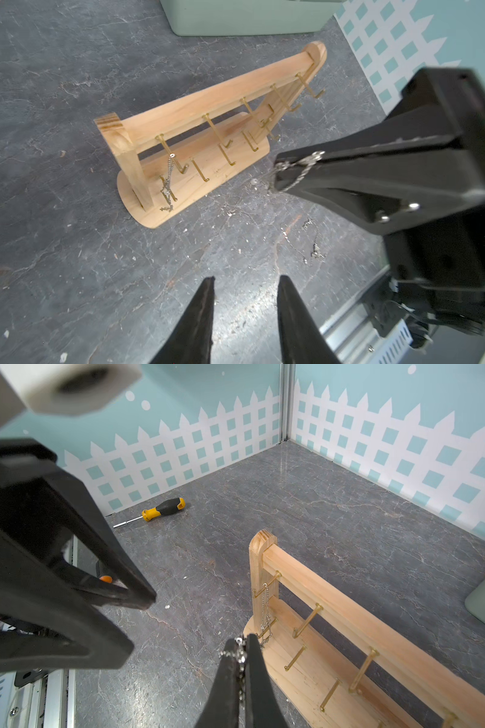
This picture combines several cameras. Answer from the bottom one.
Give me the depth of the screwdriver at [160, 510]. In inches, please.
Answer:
About 20.3 in.
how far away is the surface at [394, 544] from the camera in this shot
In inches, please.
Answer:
About 16.0 in.
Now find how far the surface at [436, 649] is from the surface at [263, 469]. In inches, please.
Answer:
About 21.0 in.
